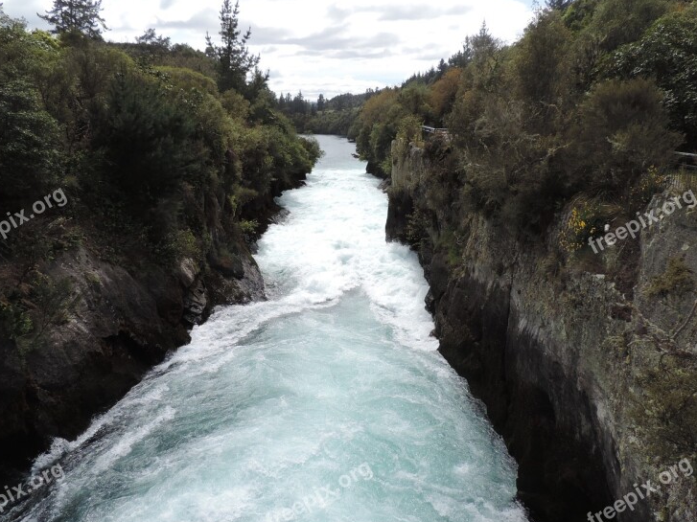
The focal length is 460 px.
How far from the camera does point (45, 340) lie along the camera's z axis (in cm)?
938

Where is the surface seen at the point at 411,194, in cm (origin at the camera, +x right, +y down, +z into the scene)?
(304, -318, 2188)

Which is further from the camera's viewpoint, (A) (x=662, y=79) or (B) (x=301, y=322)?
(B) (x=301, y=322)

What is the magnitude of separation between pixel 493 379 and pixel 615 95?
6.69m

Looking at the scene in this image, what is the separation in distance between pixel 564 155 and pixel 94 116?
1248 centimetres

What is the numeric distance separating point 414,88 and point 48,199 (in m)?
38.8

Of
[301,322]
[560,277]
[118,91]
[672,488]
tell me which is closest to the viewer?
[672,488]

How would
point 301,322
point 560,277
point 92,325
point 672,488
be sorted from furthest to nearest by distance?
point 301,322
point 92,325
point 560,277
point 672,488

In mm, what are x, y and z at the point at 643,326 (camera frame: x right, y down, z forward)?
(4039, 890, 6322)

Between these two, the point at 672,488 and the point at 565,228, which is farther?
the point at 565,228

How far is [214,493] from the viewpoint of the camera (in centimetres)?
821

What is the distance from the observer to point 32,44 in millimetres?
15068

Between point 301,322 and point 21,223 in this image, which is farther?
point 301,322

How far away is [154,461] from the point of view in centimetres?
911

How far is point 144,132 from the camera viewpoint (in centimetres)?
1289

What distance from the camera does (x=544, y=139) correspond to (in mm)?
9452

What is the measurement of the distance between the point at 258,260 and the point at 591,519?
18211mm

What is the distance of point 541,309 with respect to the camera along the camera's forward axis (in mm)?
9145

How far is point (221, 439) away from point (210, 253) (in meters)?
9.05

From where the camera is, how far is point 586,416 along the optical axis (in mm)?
7513

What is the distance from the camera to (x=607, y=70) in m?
11.2

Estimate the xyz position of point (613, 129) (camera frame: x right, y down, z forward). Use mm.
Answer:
(4729, -2351, 8186)

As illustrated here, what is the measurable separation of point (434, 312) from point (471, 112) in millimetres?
6778
